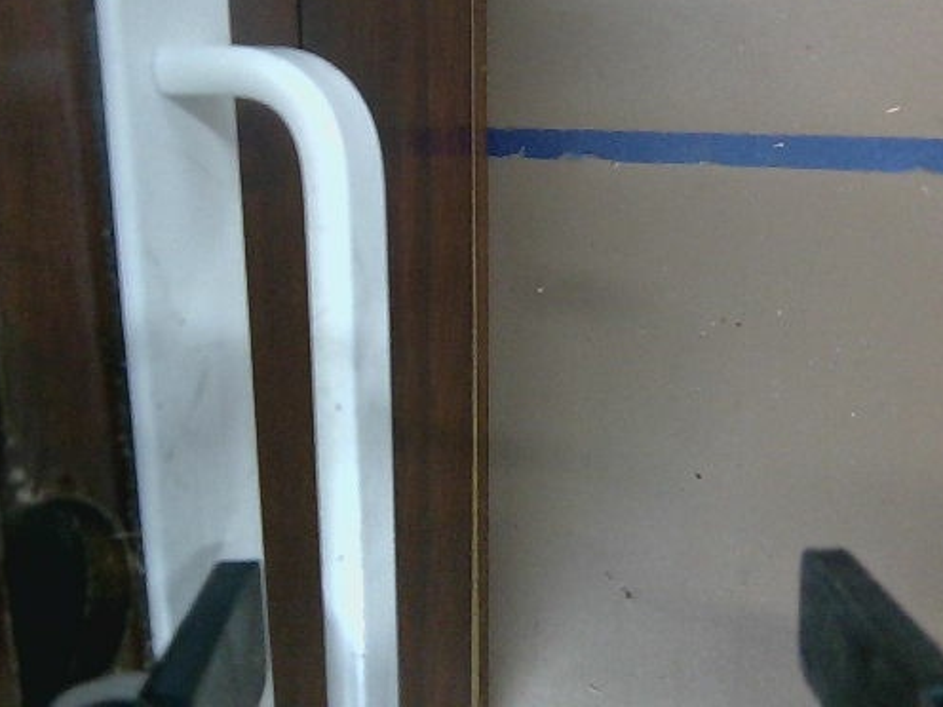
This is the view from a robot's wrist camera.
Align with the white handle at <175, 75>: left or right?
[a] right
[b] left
[b]
